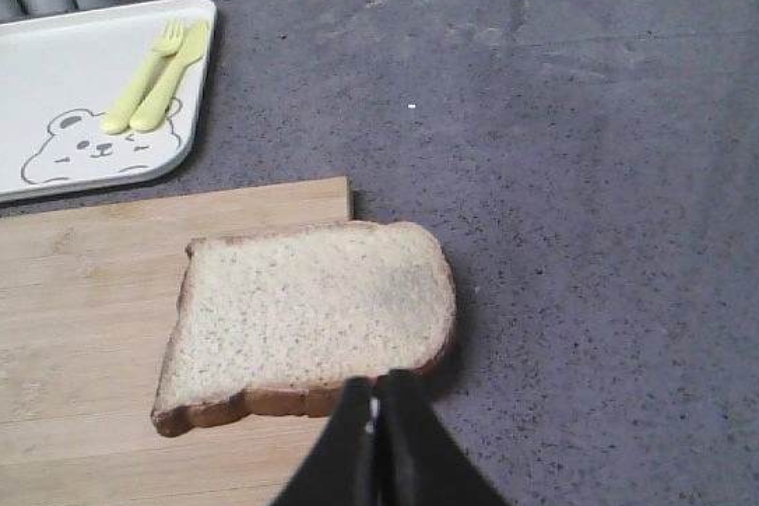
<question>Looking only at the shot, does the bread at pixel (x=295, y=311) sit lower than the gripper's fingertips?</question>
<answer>No.</answer>
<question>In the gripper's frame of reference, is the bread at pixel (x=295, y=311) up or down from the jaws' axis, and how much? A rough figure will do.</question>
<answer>You'd move 8 centimeters down.</answer>
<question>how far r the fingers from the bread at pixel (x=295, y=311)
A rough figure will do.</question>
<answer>Around 22 centimeters to the bread at pixel (x=295, y=311).</answer>
